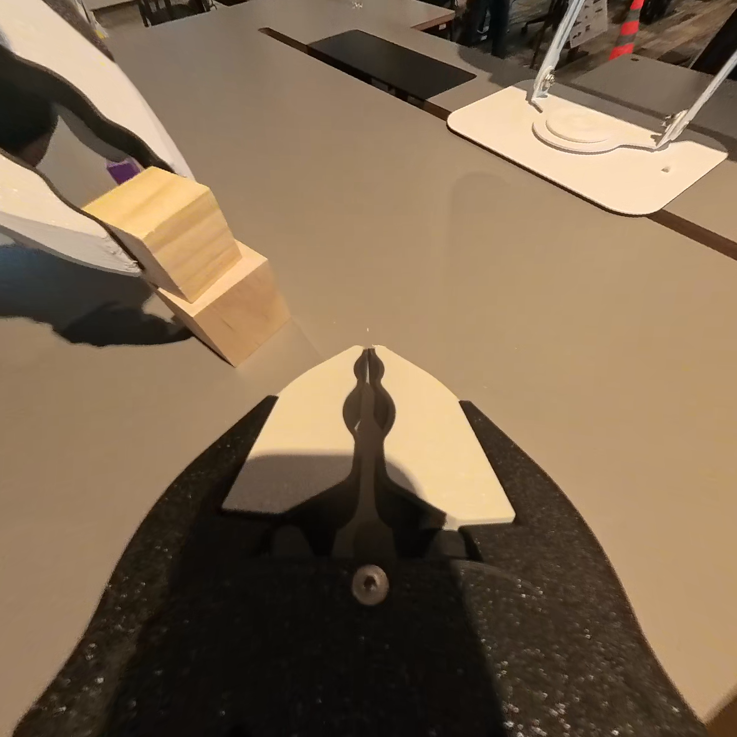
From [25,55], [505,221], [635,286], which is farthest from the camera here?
[505,221]

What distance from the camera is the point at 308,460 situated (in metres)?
0.07

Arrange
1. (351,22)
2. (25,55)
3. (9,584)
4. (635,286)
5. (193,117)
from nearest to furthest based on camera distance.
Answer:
(25,55)
(9,584)
(635,286)
(193,117)
(351,22)

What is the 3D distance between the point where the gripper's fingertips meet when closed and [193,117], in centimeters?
41.5

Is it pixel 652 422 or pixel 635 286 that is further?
pixel 635 286

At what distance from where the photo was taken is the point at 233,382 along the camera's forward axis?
0.623 ft

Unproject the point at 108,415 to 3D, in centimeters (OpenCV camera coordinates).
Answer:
(-15.2, 2.8, 18.1)

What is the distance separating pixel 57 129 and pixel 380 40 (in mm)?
451

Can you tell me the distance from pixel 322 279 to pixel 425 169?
6.54 inches

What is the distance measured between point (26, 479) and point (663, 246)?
0.44 metres

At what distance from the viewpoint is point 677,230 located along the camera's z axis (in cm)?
24.3

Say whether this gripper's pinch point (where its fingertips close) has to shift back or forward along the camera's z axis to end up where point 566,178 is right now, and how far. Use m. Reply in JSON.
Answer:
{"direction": "forward", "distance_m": 0.131}

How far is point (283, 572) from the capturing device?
0.163ft

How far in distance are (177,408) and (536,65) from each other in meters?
4.54

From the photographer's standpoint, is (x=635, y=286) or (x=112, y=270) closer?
(x=112, y=270)

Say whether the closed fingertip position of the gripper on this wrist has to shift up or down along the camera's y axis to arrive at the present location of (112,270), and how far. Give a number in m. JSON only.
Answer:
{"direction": "up", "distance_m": 0.034}

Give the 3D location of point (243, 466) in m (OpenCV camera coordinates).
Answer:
(-0.029, 0.023, 0.072)

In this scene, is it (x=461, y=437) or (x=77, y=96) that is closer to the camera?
(x=461, y=437)

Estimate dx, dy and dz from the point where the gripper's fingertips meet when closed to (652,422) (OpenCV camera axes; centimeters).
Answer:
(15.5, 4.0, 2.6)

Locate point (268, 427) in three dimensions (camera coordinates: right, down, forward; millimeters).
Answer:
(-27, 16, 83)

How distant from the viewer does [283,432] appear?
8.1 centimetres

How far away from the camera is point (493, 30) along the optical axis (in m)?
3.29

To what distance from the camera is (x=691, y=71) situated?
136.5cm

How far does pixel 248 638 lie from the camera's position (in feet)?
0.14

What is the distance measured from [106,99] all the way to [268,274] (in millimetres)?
93

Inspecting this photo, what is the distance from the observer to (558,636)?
4.3 cm

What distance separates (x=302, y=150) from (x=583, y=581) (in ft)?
1.27
